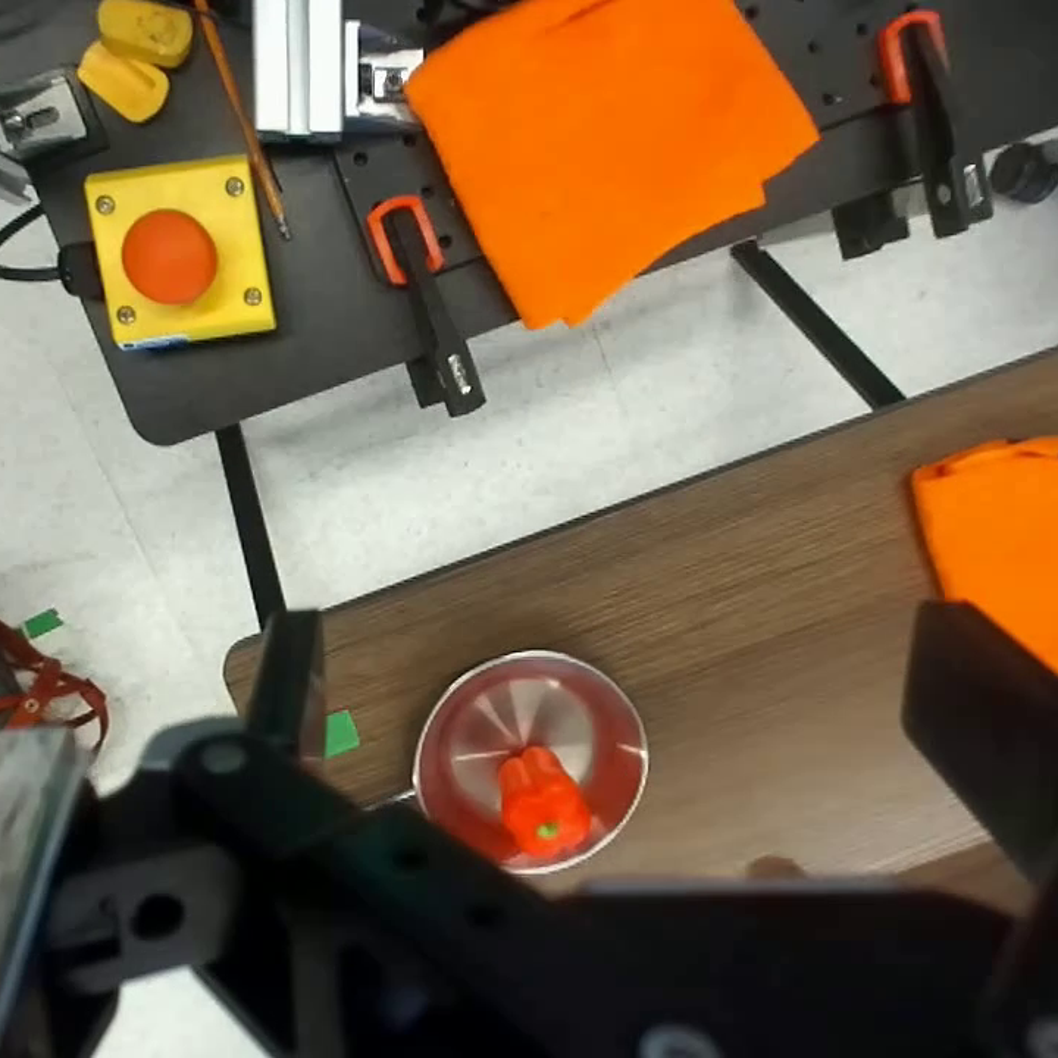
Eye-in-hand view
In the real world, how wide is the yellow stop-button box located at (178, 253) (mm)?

75 millimetres

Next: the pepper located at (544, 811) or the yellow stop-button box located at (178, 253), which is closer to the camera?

the yellow stop-button box

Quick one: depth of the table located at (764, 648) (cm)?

67.0 centimetres

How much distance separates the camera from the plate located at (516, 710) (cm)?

65.1 centimetres

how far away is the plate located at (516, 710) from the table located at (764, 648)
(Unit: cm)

16.1 centimetres

